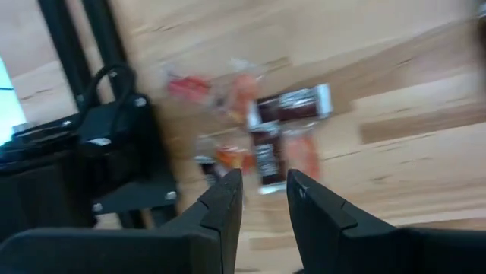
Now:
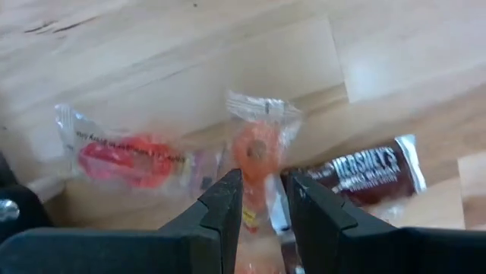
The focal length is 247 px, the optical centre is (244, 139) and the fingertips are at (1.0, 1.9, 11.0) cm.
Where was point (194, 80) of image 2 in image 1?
[218, 52]
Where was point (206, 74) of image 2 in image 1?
[224, 50]
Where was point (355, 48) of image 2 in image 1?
[294, 38]
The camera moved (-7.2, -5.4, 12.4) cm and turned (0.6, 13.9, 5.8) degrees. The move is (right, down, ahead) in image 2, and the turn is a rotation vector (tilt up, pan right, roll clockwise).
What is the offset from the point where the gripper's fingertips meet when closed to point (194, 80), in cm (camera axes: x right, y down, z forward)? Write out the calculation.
Match in image 1: (218, 52)
Lens distortion: small
Corrected for the turn = (218, 52) rotated by (-0.6, -13.9, -5.8) degrees = (146, 56)
Shift in x = 146 - 194 = -48 px
Pixels from centre = 146 - 244 = -98 px
Depth = (focal length * move right - pixels from centre * move ahead) / shift = (247 * (-7.2) - (-98) * 12.4) / (-48) = (-1778.4 - (-1215.2)) / (-48) = -563.2 / (-48) = 11.7 cm
Right of the camera = (x - centre x) * depth / focal length = (194 - 244) * 11.7 / 247 = -2.4 cm
Down from the camera = (y - centre y) * depth / focal length = (80 - 139) * 11.7 / 247 = -2.8 cm
Offset = (right, down, depth) - fingertips = (-2.4, -2.8, 11.7) - (1.0, 1.9, 11.0) = (-3.4, -4.7, 0.7) cm
Between the fingers? no
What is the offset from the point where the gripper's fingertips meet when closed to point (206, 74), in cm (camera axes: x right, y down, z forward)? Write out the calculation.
Match in image 1: (224, 50)
Lens distortion: small
Corrected for the turn = (224, 50) rotated by (-0.6, -13.9, -5.8) degrees = (152, 54)
Shift in x = 152 - 206 = -54 px
Pixels from centre = 152 - 244 = -92 px
Depth = (focal length * move right - pixels from centre * move ahead) / shift = (247 * (-7.2) - (-92) * 12.4) / (-54) = (-1778.4 - (-1140.8)) / (-54) = -637.6 / (-54) = 11.8 cm
Right of the camera = (x - centre x) * depth / focal length = (206 - 244) * 11.8 / 247 = -1.8 cm
Down from the camera = (y - centre y) * depth / focal length = (74 - 139) * 11.8 / 247 = -3.1 cm
Offset = (right, down, depth) - fingertips = (-1.8, -3.1, 11.8) - (1.0, 1.9, 11.0) = (-2.8, -5.0, 0.8) cm
Between the fingers? no
